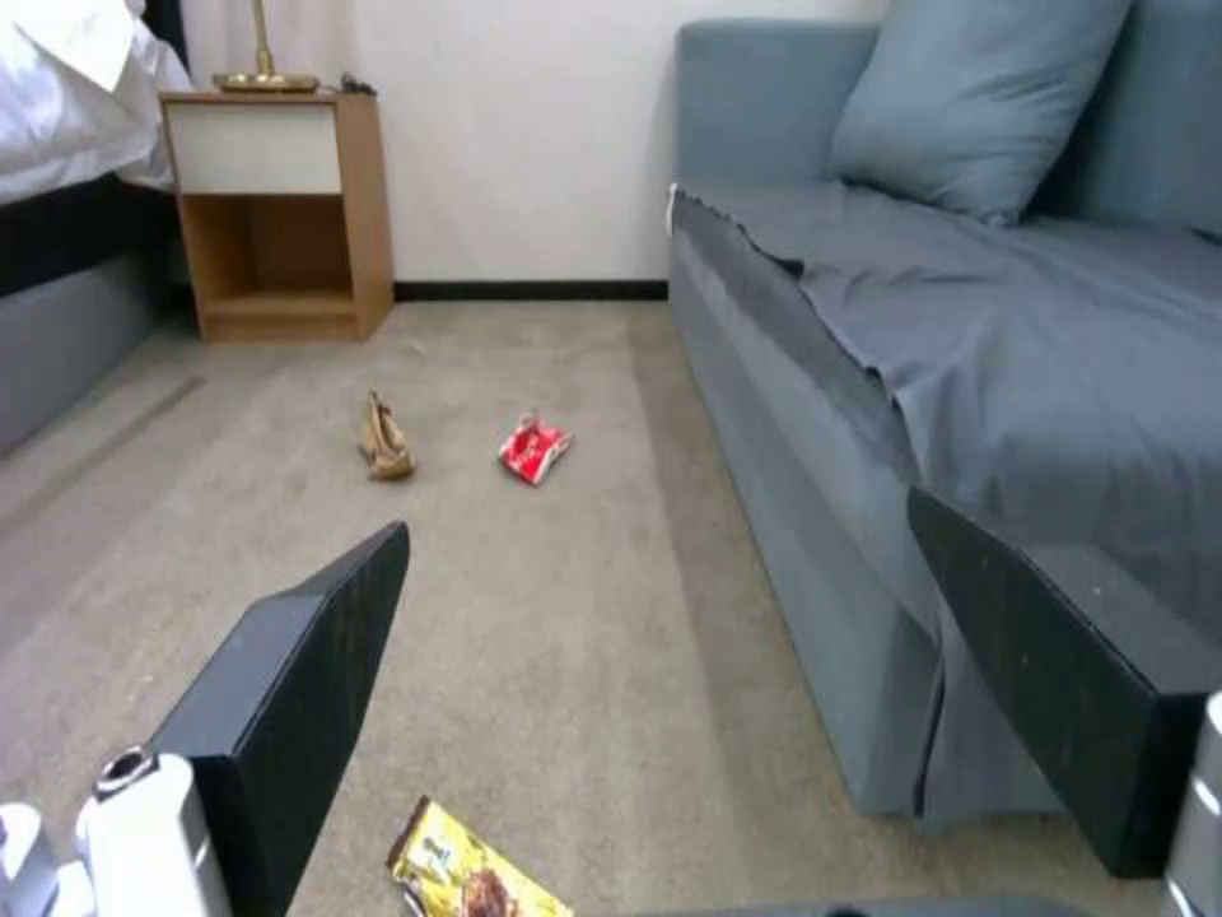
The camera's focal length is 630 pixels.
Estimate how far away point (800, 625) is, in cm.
67.1
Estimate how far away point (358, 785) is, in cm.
57.7
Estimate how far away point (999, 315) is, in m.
0.560
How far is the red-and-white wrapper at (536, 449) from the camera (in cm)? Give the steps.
True size ≈ 7.9 cm
Endpoints: (513, 433), (554, 461)
Apparent size = sqrt((554 - 513)^2 + (461 - 433)^2) = 50 px
Depth = focal length * true size / apparent size = 630 * 7.9 / 50 = 99.5 cm
